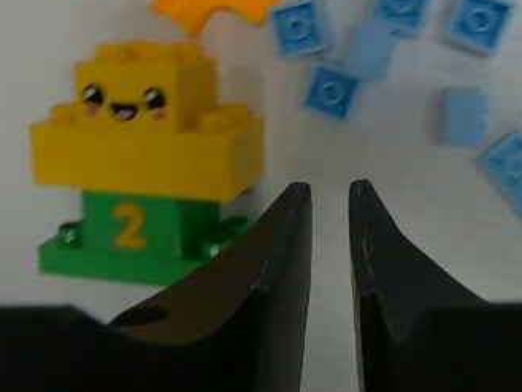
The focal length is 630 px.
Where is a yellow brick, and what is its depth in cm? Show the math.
Pixel: (213, 164)
Edges: (32, 153), (262, 153)
Size in pixels = 262 - 32 = 230 px
Real size ≈ 6.8 cm
Depth = focal length * real size / size in pixels = 630 * 6.8 / 230 = 18.6 cm
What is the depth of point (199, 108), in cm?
19.0
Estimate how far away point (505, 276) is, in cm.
20.1
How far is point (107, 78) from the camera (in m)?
0.178
